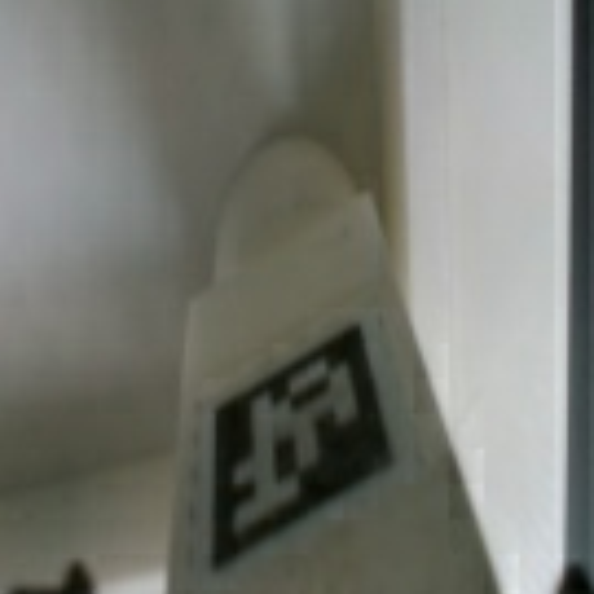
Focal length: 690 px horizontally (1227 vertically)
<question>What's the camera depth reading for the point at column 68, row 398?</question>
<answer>149 mm</answer>
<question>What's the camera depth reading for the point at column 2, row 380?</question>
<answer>147 mm</answer>
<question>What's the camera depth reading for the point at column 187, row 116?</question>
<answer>139 mm</answer>
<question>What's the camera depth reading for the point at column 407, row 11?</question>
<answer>111 mm</answer>
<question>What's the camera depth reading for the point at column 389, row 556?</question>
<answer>66 mm</answer>
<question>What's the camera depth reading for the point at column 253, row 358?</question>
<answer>95 mm</answer>
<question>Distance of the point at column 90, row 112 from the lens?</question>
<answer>138 mm</answer>
